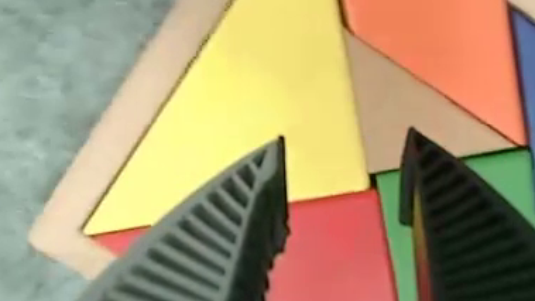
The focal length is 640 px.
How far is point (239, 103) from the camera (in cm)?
14.2
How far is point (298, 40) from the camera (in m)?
0.139
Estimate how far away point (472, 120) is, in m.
0.144
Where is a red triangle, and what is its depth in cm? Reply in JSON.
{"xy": [335, 270], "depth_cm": 15.1}
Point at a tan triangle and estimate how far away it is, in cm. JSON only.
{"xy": [401, 109], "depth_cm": 14.2}
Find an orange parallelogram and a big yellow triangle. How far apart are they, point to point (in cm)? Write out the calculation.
Orange parallelogram: at (427, 2), depth ≈ 13.7 cm
Big yellow triangle: at (250, 79), depth ≈ 14.1 cm
Offset in the image plane ≈ 4.2 cm
Depth offset = 14.1 - 13.7 = 0.4 cm
Distance = √(offset in the image plane² + depth offset²) = √(4.2² + 0.4²) = 4.2 cm
